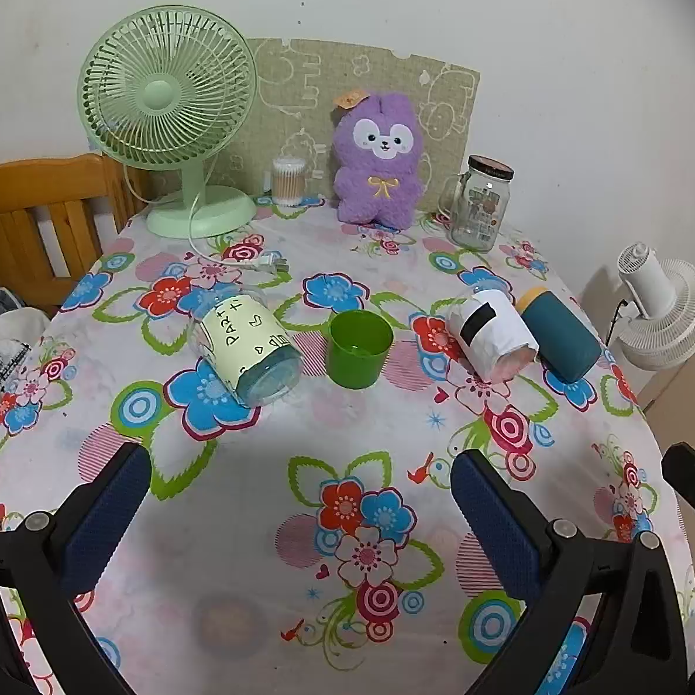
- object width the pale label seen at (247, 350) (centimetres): 5.9
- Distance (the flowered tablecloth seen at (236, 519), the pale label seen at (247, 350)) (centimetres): 11.7
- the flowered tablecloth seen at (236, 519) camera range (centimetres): 21.8
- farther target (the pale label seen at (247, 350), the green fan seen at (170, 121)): green fan
